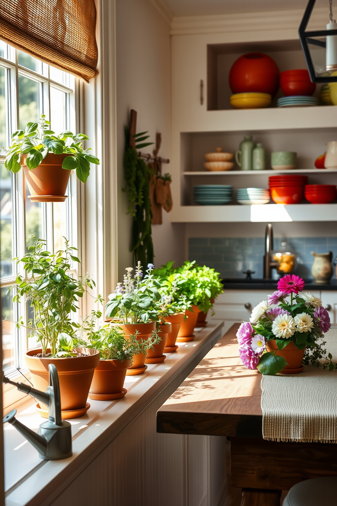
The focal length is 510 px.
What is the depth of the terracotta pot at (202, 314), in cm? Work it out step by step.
Edges: (210, 298), (201, 327)
Physical size ≈ 17.2 cm
Size in the image = √((210 - 201)² + (327 - 298)²) = 30 px
Depth = focal length × physical size / size in the image = 510 × 17.2 / 30 = 292.4 cm
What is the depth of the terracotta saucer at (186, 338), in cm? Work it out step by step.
Edges: (176, 339), (194, 337)
Physical size ≈ 9.2 cm
Size in the image = √((194 - 176)² + (339 - 337)²) = 18 px
Depth = focal length × physical size / size in the image = 510 × 9.2 / 18 = 260.7 cm
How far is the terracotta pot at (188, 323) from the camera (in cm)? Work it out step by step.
Edges: (194, 305), (183, 342)
Physical size ≈ 19.0 cm
Size in the image = √((194 - 183)² + (342 - 305)²) = 39 px
Depth = focal length × physical size / size in the image = 510 × 19.0 / 39 = 248.5 cm
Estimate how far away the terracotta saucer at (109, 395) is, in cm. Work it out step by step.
Edges: (88, 397), (127, 392)
Physical size ≈ 12.7 cm
Size in the image = √((127 - 88)² + (397 - 392)²) = 39 px
Depth = focal length × physical size / size in the image = 510 × 12.7 / 39 = 166.1 cm
